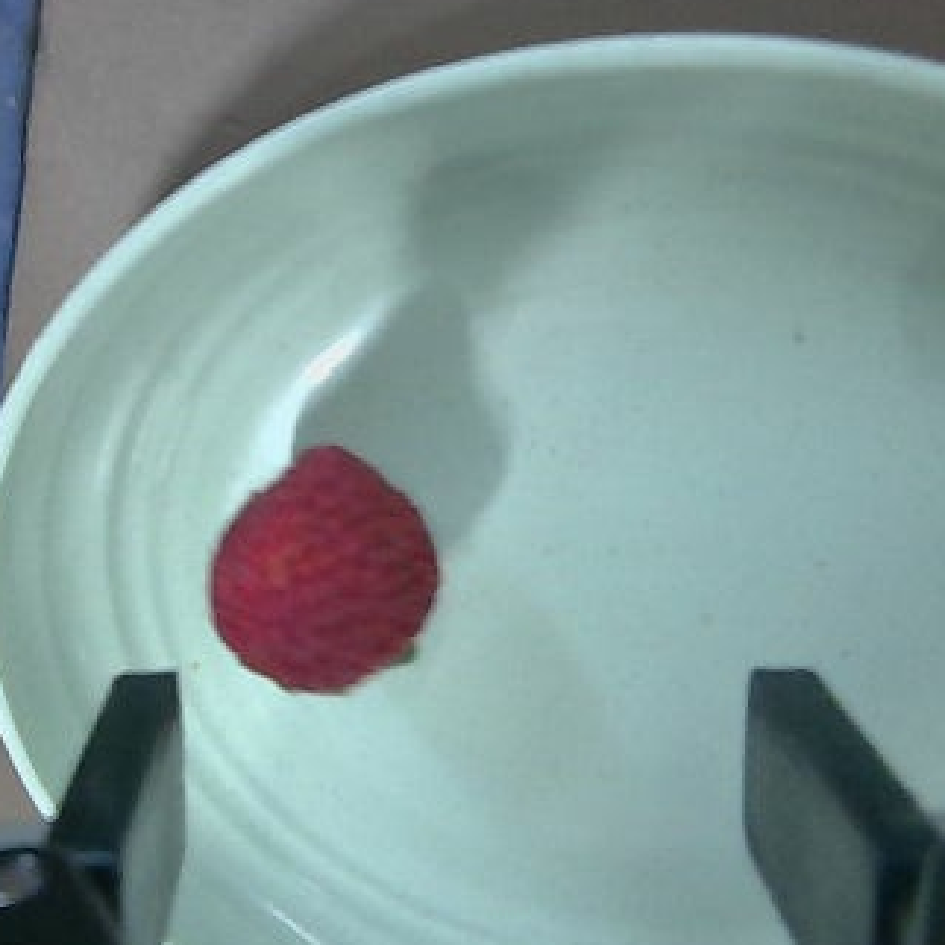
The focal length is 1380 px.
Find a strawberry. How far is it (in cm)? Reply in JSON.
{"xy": [327, 576], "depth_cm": 17.9}
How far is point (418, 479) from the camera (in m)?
0.196
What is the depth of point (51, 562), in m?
0.198
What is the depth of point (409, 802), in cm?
23.3
